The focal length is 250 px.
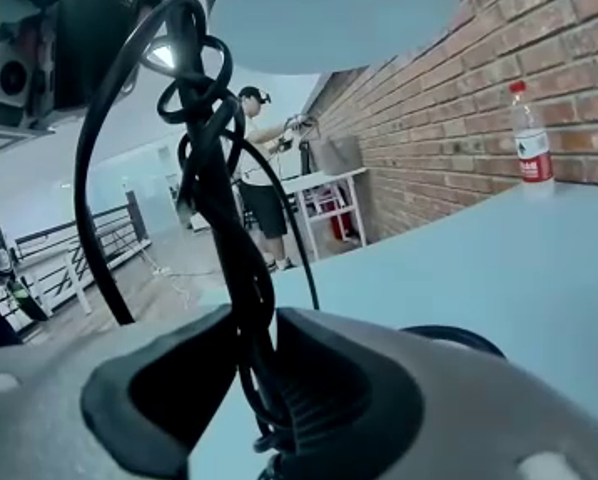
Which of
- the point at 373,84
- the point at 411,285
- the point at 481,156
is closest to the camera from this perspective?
the point at 411,285

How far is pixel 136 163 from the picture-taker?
402.3 cm

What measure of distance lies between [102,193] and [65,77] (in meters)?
5.464

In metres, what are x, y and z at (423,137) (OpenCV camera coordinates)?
(0.508, -0.381, 0.930)

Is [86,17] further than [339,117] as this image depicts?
No

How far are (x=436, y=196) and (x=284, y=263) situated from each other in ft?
5.295

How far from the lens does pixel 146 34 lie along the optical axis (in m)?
0.071

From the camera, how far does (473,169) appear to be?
28.69 inches

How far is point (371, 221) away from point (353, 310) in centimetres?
167.2

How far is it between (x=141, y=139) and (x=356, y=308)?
5015mm

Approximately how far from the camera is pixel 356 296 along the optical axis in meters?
0.396

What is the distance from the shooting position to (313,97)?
2.149 m

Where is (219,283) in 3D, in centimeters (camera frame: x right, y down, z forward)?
(-79.5, 46.4, 254.3)

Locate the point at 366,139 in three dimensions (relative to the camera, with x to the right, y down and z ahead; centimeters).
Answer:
(43.7, -60.4, 149.8)

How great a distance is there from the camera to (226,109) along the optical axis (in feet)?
0.293

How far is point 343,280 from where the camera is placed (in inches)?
17.66

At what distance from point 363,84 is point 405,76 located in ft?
1.424

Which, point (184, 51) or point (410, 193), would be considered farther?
point (410, 193)

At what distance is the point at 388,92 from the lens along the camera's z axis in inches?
40.51

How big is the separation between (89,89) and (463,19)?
2.730ft

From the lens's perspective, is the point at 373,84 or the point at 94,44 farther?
the point at 373,84

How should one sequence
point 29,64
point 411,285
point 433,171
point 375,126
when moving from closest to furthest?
point 29,64
point 411,285
point 433,171
point 375,126

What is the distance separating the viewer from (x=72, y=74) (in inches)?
3.53
